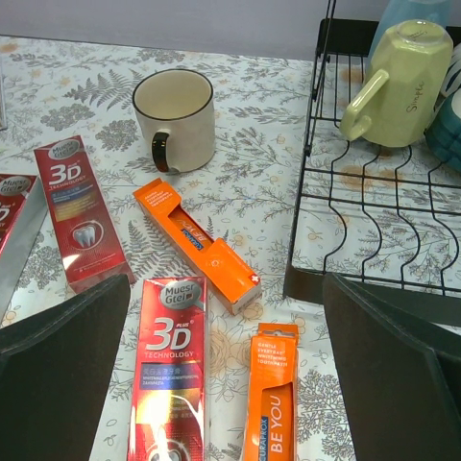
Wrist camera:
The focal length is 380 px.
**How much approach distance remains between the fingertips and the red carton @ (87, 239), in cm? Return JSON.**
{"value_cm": 14.8}

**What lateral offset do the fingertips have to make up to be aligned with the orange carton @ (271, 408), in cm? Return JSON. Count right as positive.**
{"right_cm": 3.5}

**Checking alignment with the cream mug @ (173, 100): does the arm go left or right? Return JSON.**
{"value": "left"}

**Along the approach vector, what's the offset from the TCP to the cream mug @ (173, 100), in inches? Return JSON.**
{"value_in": 12.7}

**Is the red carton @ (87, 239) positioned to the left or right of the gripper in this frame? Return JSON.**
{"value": "left"}

